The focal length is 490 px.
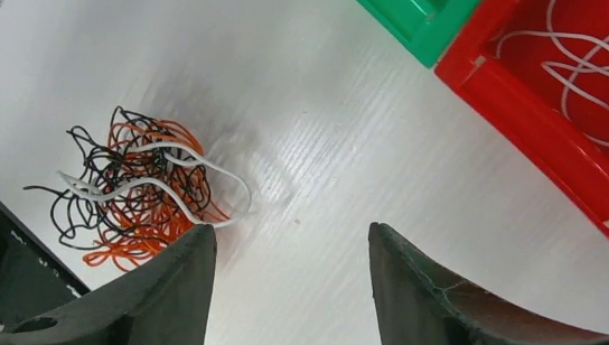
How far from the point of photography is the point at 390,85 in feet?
0.895

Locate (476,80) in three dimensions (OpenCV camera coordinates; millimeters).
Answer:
(77, -41, 218)

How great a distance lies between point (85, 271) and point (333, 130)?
8.86 inches

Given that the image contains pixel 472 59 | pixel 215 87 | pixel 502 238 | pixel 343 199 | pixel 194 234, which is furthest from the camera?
pixel 215 87

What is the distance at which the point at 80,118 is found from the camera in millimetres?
353

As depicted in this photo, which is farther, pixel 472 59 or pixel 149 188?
pixel 149 188

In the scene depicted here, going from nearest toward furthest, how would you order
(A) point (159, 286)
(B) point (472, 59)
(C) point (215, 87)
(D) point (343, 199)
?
(A) point (159, 286) → (B) point (472, 59) → (D) point (343, 199) → (C) point (215, 87)

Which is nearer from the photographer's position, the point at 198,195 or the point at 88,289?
the point at 198,195

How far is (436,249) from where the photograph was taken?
27.3 centimetres

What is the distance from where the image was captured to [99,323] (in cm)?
7.2

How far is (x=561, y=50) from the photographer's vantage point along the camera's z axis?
236 mm

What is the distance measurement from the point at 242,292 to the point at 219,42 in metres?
0.164

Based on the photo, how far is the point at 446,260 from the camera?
272 mm

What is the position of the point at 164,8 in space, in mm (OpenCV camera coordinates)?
(-93, -108, 318)

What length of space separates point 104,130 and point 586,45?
30.2cm

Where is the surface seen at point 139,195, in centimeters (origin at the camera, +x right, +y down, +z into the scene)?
(-10.1, 1.4, 29.4)

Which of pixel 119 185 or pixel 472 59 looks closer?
pixel 472 59

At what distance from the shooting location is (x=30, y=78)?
1.199 feet

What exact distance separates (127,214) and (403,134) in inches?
6.86

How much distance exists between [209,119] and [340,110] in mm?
88

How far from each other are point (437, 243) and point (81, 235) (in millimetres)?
261

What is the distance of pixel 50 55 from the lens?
0.356 m

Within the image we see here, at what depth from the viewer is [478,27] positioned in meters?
0.198
